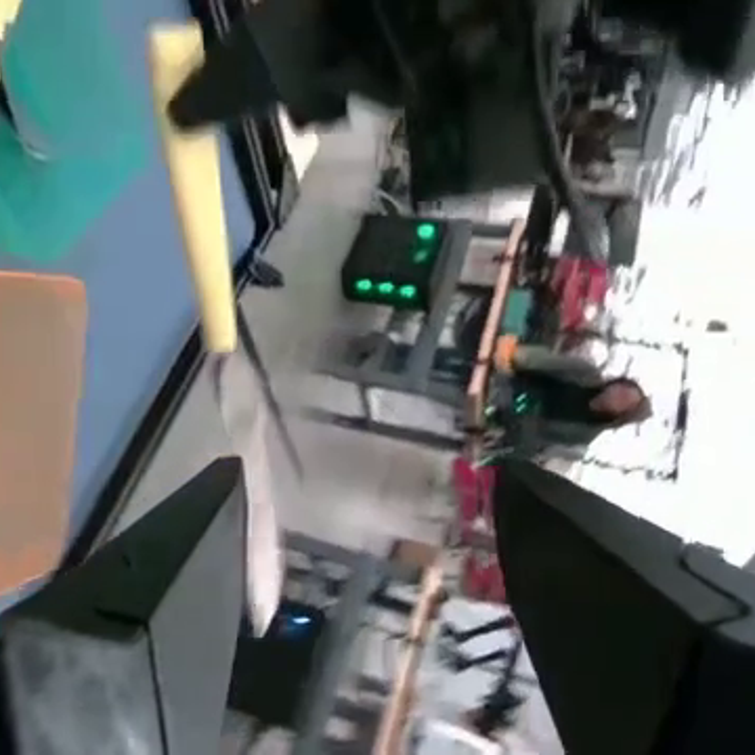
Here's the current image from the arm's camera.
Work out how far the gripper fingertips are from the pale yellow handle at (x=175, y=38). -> 160mm
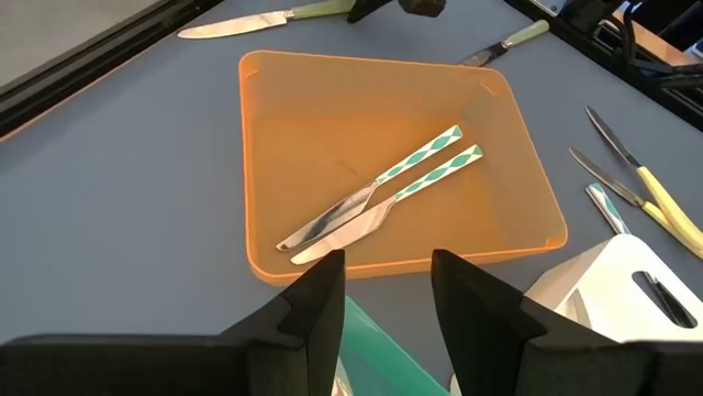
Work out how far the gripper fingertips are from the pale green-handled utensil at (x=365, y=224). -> 204mm
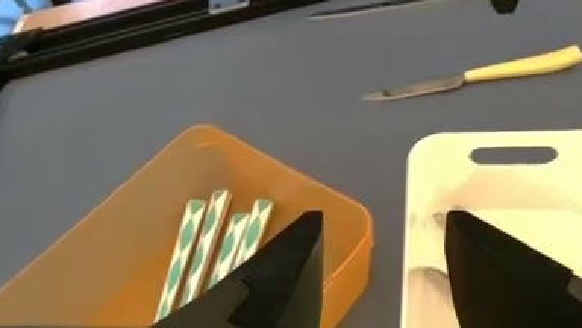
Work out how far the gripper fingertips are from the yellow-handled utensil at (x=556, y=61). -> 419mm
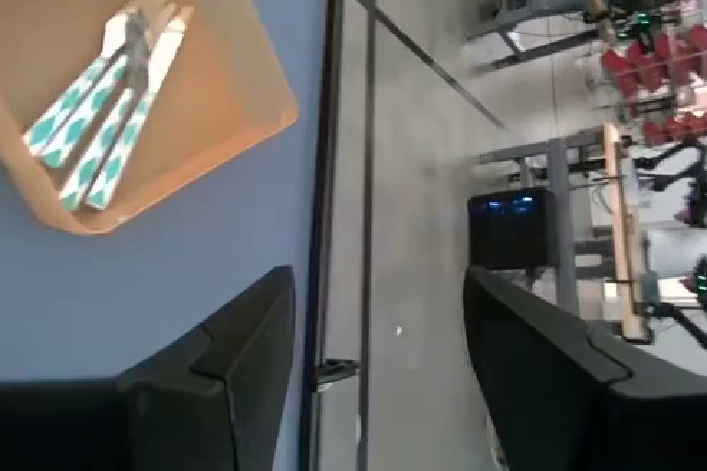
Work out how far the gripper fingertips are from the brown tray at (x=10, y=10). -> 375mm
